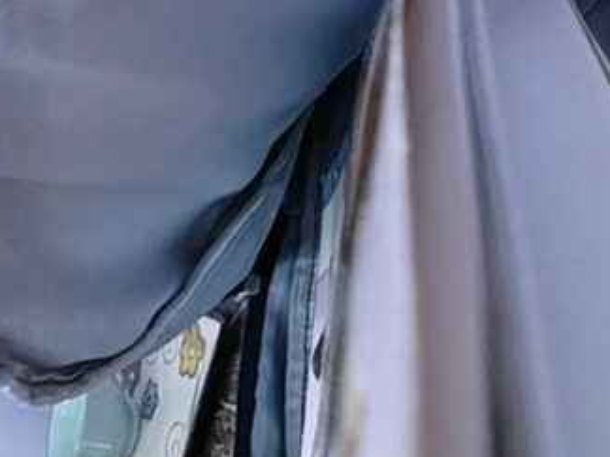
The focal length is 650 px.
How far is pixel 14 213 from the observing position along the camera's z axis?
138 mm

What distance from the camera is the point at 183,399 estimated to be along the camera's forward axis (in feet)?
1.593

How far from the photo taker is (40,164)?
0.444ft

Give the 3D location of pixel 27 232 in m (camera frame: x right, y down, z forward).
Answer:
(-0.066, 0.002, 0.143)

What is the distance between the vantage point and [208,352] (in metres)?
0.466

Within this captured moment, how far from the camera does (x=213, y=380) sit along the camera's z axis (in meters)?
0.460

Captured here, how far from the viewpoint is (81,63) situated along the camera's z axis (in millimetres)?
124

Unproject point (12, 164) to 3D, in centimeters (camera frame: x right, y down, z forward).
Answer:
(-6.4, -1.3, 13.0)

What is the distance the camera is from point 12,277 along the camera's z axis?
146mm

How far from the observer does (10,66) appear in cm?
11.4

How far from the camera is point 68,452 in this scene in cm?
53.6
